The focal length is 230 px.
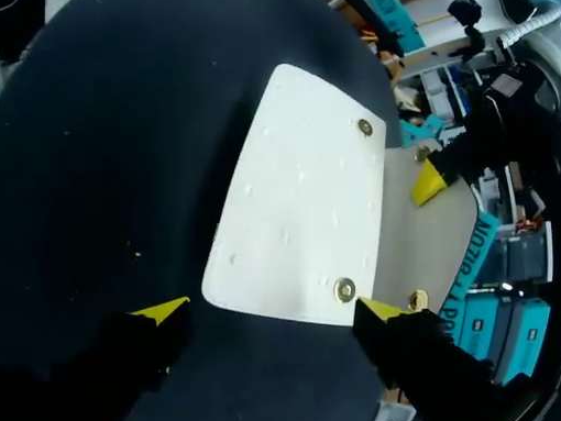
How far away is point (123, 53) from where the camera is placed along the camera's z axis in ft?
0.431

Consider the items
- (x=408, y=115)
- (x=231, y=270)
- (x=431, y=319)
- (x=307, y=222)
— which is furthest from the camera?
(x=408, y=115)

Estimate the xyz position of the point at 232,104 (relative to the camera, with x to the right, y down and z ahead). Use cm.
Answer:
(-4.5, -10.2, 20.5)

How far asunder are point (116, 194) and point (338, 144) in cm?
17.4

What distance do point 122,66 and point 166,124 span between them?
0.071 m

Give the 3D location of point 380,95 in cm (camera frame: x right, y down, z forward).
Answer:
(25.0, -28.9, 49.5)

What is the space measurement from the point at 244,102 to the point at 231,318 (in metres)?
0.204

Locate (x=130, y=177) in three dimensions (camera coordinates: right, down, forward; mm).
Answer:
(-107, -24, 141)

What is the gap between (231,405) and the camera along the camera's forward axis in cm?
16.6

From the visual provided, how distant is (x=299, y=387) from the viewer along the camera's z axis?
0.227 meters

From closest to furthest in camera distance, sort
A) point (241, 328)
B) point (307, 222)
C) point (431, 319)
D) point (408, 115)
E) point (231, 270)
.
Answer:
point (431, 319)
point (231, 270)
point (307, 222)
point (241, 328)
point (408, 115)

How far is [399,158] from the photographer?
0.225 metres

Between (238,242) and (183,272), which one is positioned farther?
(183,272)

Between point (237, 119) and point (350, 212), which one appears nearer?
point (350, 212)

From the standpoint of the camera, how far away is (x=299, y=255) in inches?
5.95

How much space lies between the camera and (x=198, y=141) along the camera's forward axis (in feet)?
0.590

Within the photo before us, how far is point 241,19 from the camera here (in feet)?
0.728

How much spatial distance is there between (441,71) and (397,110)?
125.13 inches

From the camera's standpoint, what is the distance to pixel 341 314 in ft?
0.510

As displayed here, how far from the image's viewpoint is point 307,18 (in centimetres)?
32.8

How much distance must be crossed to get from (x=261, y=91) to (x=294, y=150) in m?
0.114

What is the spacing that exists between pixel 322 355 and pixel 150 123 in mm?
320

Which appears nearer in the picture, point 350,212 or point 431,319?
point 431,319
